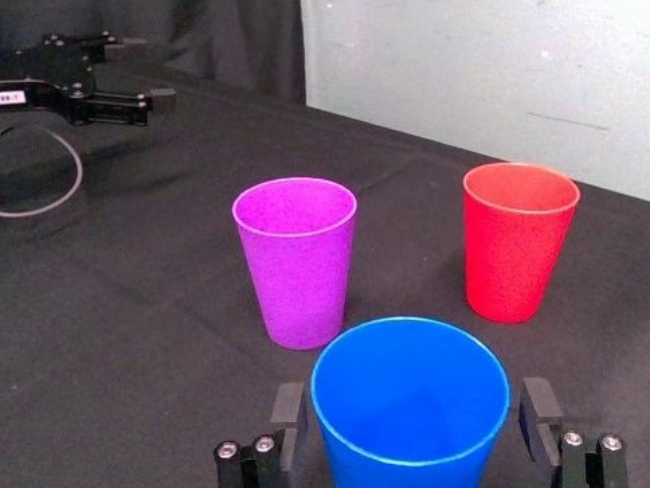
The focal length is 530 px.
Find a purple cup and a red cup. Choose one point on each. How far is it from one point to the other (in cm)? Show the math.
Purple cup: at (296, 257), depth: about 25.4 cm
Red cup: at (521, 238), depth: about 28.0 cm
Difference in the image plane: about 11.6 cm
Depth difference = 28.0 - 25.4 = 2.6 cm
Total distance = sqrt(difference in the image plane^2 + depth difference^2) = sqrt(11.6^2 + 2.6^2) = 11.9 cm
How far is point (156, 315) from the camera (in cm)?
31.9
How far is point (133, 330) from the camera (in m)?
0.308
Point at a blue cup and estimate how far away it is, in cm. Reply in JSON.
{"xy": [408, 394], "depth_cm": 20.2}
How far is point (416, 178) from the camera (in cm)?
49.2
